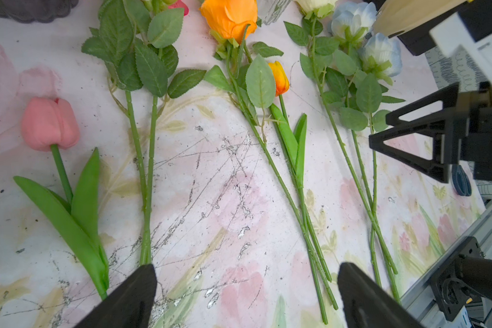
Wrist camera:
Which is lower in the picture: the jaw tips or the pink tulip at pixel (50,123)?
In the picture, the jaw tips appear lower than the pink tulip at pixel (50,123).
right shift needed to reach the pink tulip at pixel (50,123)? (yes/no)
No
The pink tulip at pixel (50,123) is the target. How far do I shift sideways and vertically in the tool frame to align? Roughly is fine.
It's 16 cm to the left and 4 cm up in the gripper's frame.
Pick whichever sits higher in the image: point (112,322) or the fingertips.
The fingertips are higher in the image.
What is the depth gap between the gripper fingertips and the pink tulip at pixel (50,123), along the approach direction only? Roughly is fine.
Something like 10 cm.
